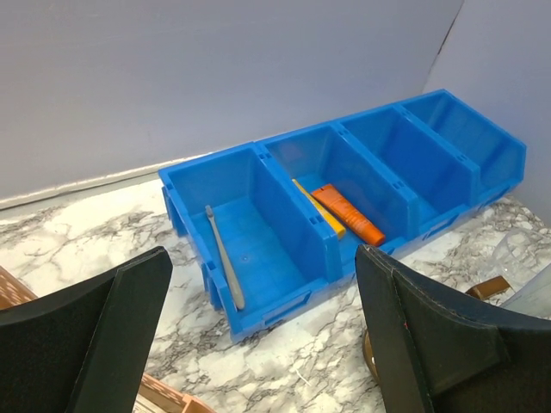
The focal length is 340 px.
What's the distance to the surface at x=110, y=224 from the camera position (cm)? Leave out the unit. 53.0
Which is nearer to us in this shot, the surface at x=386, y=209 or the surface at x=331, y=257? surface at x=331, y=257
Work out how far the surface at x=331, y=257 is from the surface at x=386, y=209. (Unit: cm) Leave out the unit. 15.2
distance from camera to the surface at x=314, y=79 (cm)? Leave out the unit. 66.3
